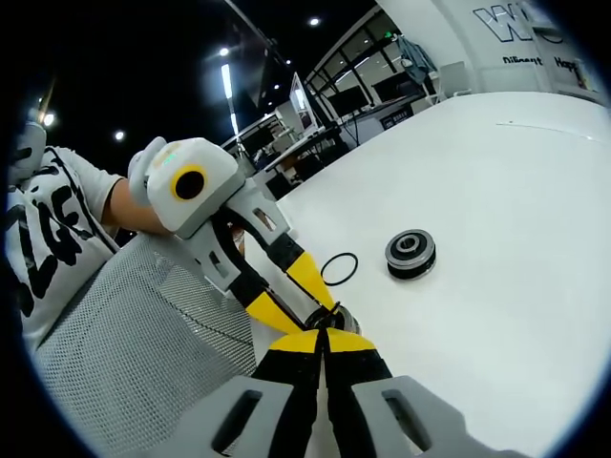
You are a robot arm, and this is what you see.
Q1. How far away from the viewer does the spot at pixel (264, 155) sit?
A1. ~345.5 centimetres

Q2. Please tell me the depth of the spot at pixel (441, 196) as seen from the camera.
A2. ~20.1 centimetres

Q3. Work out how far the spot at pixel (425, 369) is from the spot at pixel (163, 187).
A3. ~20.0 centimetres

Q4. Tell me the distance between the camera and the spot at pixel (321, 291).
A4. ~13.6 centimetres

Q5. The spot at pixel (425, 369) is how far from the camera?
A5. ~8.5 centimetres

Q6. distance the spot at pixel (321, 291) and the spot at pixel (250, 149)
A6. ~351.4 centimetres

Q7. Camera-to-spot at pixel (221, 193) range?
A7. ~14.6 centimetres

Q8. Please tell me the depth of the spot at pixel (163, 187) as seen from the camera.
A8. ~10.7 centimetres

